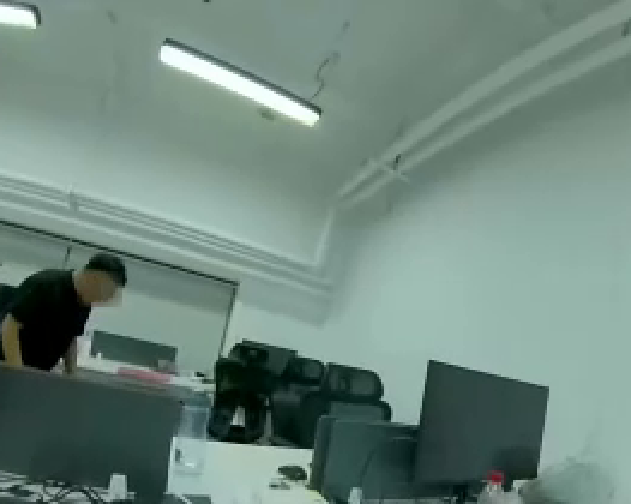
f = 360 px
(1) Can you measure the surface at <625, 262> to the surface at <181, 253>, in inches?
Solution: ~147.3 in
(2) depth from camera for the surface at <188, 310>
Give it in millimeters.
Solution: I'd say 3994 mm.
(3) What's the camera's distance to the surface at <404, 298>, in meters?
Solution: Approximately 2.764 m.
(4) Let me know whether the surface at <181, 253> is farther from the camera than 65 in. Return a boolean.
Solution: True
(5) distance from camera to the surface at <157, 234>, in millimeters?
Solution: It's 3672 mm away.
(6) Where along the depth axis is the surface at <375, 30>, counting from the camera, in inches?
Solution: Approximately 102.6 in.
